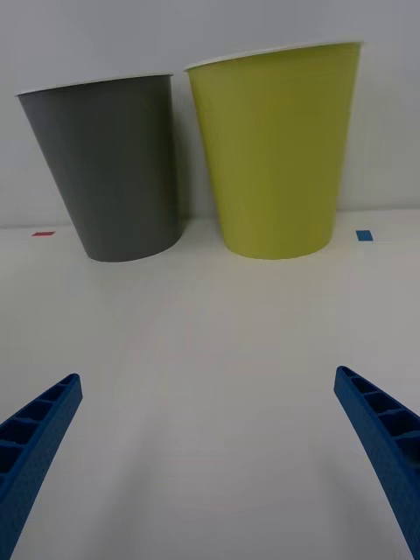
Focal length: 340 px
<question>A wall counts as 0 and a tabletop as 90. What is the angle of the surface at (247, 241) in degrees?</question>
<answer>roughly 6 deg</answer>
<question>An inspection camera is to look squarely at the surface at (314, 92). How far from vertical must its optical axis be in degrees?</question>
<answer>roughly 81 deg</answer>
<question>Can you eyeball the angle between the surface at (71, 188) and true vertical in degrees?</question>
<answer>roughly 9 deg</answer>
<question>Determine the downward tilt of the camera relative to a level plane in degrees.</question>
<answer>roughly 29 deg</answer>
